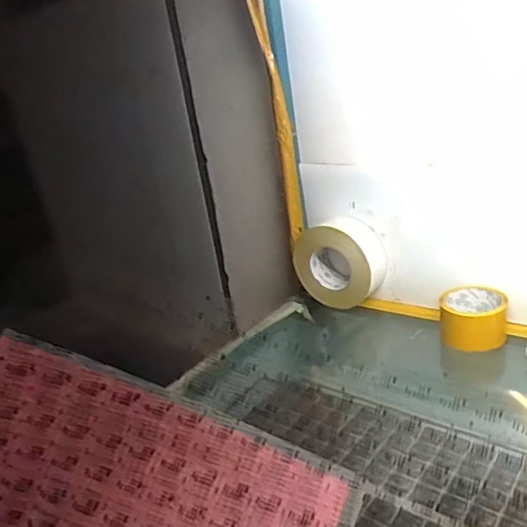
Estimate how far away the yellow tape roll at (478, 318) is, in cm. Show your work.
Opposite edges: (439, 318), (506, 318)
Actual size ≈ 9.5 cm
Size in the image = 506 - 439 = 67 px
Focal length ≈ 530 px
Distance = focal length · actual size / size in the image = 530 · 9.5 / 67 = 75.1 cm
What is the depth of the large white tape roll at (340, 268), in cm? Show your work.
Opposite edges: (292, 262), (387, 263)
Actual size ≈ 15.4 cm
Size in the image = √((387 - 292)² + (263 - 262)²) = 95 px
Distance = focal length · actual size / size in the image = 530 · 15.4 / 95 = 85.9 cm
